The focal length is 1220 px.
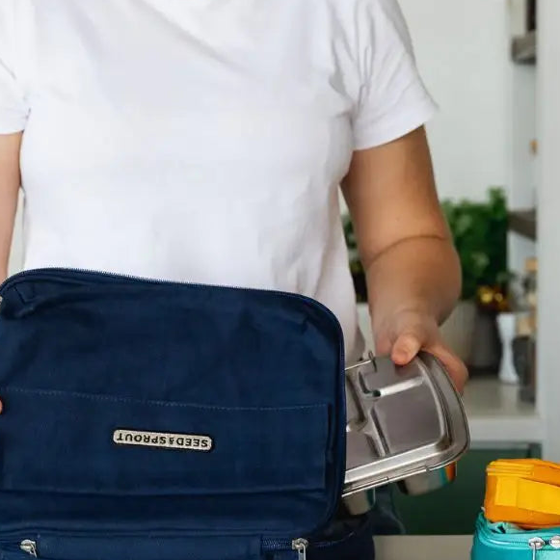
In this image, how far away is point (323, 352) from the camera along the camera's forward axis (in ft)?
3.10

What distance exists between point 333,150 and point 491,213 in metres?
1.71

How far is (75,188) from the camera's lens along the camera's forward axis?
3.86ft

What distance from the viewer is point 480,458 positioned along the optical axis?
2231 millimetres

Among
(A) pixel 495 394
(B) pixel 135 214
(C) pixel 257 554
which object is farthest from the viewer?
(A) pixel 495 394

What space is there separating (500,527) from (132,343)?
0.33m

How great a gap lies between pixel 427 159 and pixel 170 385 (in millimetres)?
538

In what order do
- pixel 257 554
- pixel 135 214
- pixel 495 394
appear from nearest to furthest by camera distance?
1. pixel 257 554
2. pixel 135 214
3. pixel 495 394

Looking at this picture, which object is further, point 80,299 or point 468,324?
point 468,324

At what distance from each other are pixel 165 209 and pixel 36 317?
0.86 ft

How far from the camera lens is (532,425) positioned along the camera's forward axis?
2205 millimetres

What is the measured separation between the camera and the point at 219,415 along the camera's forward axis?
3.04 ft

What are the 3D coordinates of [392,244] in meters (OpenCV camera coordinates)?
(0.12, -0.04, 1.31)

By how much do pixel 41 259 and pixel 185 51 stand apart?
0.25 m

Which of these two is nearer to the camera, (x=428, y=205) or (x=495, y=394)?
(x=428, y=205)

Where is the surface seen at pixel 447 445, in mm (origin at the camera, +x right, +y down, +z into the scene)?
(129, 128, 937)

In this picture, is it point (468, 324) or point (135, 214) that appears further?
point (468, 324)

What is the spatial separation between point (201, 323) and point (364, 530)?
0.23 meters

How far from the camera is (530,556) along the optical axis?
3.11 ft

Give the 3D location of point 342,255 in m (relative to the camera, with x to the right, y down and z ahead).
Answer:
(0.07, -0.03, 1.30)

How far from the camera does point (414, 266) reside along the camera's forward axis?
1259mm

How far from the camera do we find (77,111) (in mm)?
1176

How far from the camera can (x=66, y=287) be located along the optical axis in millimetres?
960
